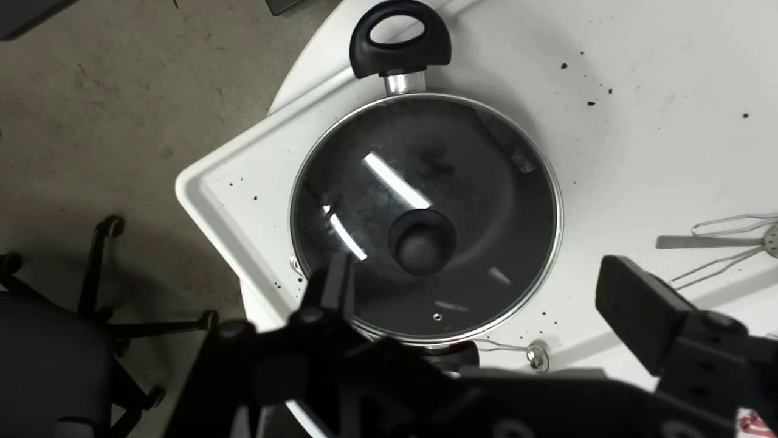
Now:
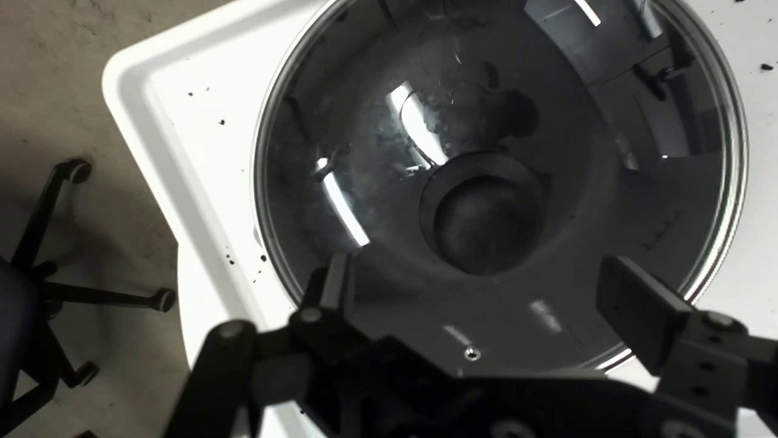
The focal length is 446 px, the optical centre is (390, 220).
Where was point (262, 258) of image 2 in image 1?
[299, 280]
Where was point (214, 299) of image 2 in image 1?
[273, 314]
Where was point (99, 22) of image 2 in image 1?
[106, 97]
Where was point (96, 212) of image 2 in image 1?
[136, 258]
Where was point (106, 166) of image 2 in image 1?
[135, 218]
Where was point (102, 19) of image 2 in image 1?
[108, 94]
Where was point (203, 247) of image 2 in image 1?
[257, 280]
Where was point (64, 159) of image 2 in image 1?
[101, 218]
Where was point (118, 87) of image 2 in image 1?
[184, 189]
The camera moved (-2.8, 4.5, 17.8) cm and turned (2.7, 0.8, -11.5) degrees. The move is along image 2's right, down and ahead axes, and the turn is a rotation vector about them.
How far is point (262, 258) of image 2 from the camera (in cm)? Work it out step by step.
In image 1: (299, 280)
Lens distortion: small
Corrected for the turn = (299, 280) rotated by (-2.7, -0.8, 11.5) degrees = (280, 281)
Shift in y = 281 - 258 = 23 px
Pixels from centre = 281 - 220 = 61 px
Depth = (focal length * move down - pixels from centre * move ahead) / shift = (446 * 4.5 - 61 * 17.8) / 23 = (2007 - 1085.8) / 23 = 921.2 / 23 = 40.1 cm
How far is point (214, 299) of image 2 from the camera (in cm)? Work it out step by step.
In image 1: (273, 314)
Lens distortion: small
Corrected for the turn = (273, 314) rotated by (-2.7, -0.8, 11.5) degrees = (246, 310)
Shift in x = 246 - 214 = 32 px
Pixels from centre = 246 - 390 = -144 px
Depth = (focal length * move right - pixels from centre * move ahead) / shift = (446 * (-2.8) - (-144) * 17.8) / 32 = (-1248.8 - (-2563.2)) / 32 = 1314.4 / 32 = 41.1 cm
